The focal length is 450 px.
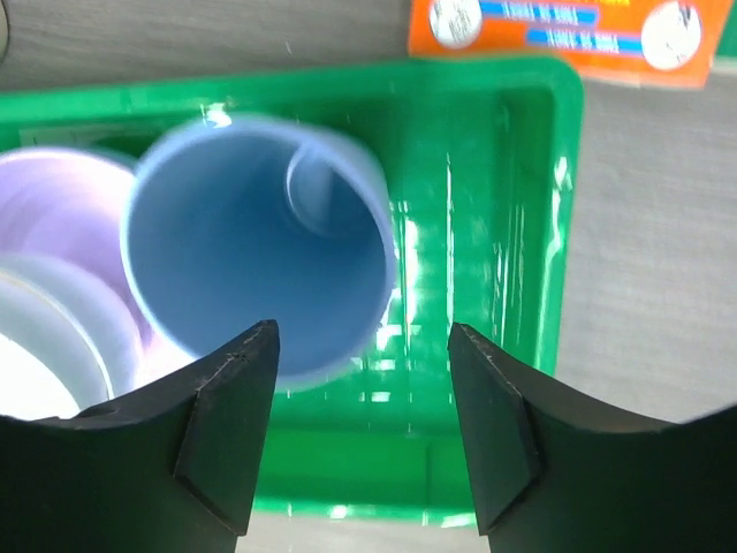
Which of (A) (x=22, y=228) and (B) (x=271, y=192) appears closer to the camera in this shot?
(B) (x=271, y=192)

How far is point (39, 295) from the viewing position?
197 mm

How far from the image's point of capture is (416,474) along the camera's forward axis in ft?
0.935

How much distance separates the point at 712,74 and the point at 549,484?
23.8 cm

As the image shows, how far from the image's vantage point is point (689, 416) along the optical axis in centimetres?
28.4

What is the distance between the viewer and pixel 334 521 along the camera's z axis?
35.8cm

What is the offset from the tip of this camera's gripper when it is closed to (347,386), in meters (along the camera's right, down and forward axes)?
(-0.013, 0.057, 0.155)

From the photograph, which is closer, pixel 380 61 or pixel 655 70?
pixel 655 70

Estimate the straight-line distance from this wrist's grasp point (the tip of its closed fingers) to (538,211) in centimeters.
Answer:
10.3

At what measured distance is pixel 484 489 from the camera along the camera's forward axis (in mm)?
107

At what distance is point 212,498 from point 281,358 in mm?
75

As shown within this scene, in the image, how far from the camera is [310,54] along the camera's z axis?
23.2 cm

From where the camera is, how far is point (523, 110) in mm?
214

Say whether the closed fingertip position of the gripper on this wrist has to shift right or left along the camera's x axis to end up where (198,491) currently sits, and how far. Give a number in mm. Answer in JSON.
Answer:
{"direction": "left", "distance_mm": 29}

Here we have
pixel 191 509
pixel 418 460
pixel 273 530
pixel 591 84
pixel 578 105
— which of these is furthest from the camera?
pixel 273 530

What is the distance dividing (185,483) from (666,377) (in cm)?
29.4

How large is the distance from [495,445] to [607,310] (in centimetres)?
20.3

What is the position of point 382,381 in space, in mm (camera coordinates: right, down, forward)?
(8, 70, 300)

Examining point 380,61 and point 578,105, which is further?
point 380,61

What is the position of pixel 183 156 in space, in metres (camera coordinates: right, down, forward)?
(-0.057, -0.036, 0.136)

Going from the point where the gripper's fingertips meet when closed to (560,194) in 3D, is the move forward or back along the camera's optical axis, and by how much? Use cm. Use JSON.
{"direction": "forward", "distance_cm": 3.4}

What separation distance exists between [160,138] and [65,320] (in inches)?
4.53

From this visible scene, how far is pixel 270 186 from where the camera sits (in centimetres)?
24.1

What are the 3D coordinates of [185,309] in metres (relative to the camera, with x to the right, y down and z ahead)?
(-0.064, 0.012, 0.156)

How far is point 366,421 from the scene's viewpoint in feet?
1.026

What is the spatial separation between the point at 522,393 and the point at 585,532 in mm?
27

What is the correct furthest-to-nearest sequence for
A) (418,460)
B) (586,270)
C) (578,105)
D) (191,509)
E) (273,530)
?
(273,530) > (418,460) > (586,270) > (578,105) > (191,509)
